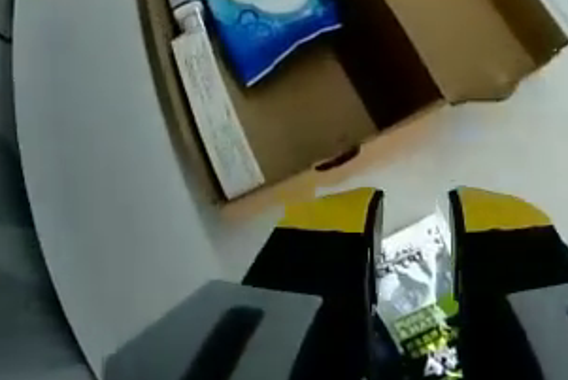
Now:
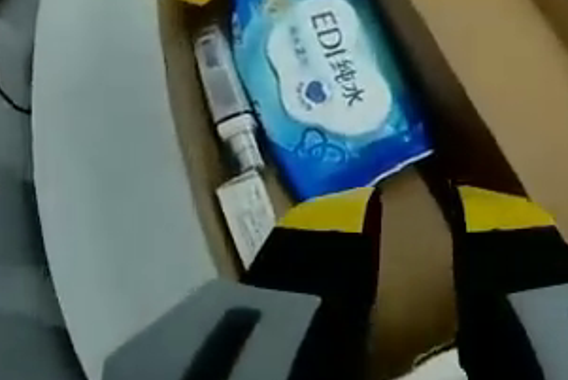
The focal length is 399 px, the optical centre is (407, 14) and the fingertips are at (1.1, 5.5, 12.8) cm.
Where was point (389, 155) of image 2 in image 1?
[307, 27]
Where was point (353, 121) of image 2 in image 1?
[280, 3]
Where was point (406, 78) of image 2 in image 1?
out of view
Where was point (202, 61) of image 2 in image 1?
out of view
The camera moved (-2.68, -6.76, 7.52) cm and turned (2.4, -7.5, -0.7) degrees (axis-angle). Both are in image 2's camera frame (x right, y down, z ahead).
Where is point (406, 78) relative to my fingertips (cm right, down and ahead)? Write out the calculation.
In image 1: out of view, so can't triangulate
Depth by eye ≈ 27.8 cm
Right of the camera = (x - centre x) · depth / focal length = (406 - 407) · 27.8 / 399 = -0.1 cm
Down from the camera = (y - centre y) · depth / focal length = (78 - 14) · 27.8 / 399 = 4.5 cm
From the fingertips = (right, down, depth) - fingertips = (-0.1, 4.5, 27.8) - (1.1, 5.5, 12.8) = (-1.2, -1.0, 15.0) cm
Would closing now pinch that exact spot? no
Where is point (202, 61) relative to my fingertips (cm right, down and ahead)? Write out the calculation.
In image 1: out of view, so can't triangulate
Depth by eye ≈ 26.4 cm
Right of the camera ≈ -15.0 cm
Down from the camera ≈ 3.4 cm
From the fingertips = (right, down, depth) - fingertips = (-15.0, 3.4, 26.4) - (1.1, 5.5, 12.8) = (-16.1, -2.1, 13.6) cm
Would closing now pinch that exact spot? no
